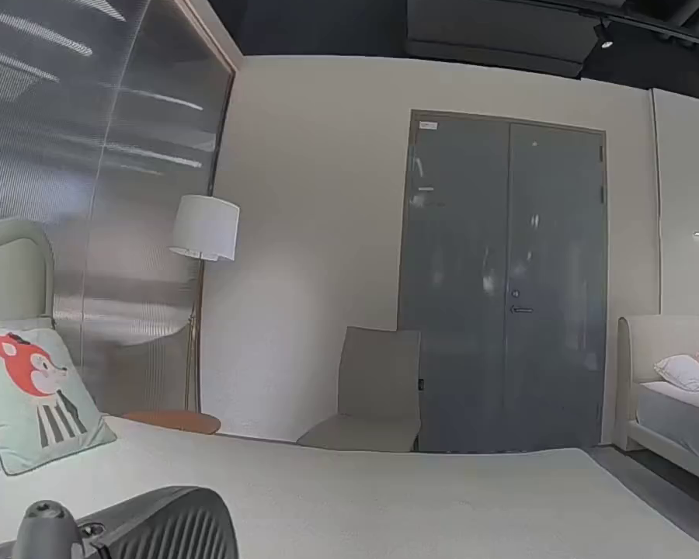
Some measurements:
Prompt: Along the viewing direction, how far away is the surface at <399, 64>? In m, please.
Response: 3.01

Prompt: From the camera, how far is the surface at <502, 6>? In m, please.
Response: 2.24

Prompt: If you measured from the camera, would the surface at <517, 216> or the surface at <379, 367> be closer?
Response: surface at <379, 367>

